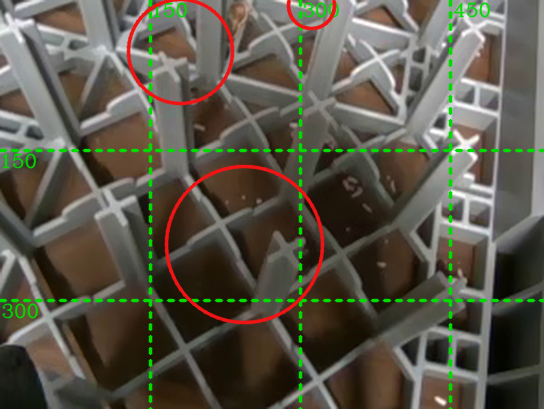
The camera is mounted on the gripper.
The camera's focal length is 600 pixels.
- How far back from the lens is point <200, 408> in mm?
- about 246 millimeters
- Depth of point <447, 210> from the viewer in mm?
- about 289 millimeters
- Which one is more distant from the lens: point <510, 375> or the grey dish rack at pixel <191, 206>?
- the grey dish rack at pixel <191, 206>
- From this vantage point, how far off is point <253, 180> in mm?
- about 285 millimeters
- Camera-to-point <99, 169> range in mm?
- about 283 millimeters
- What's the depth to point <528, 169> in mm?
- about 256 millimeters
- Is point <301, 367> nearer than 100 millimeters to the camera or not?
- no
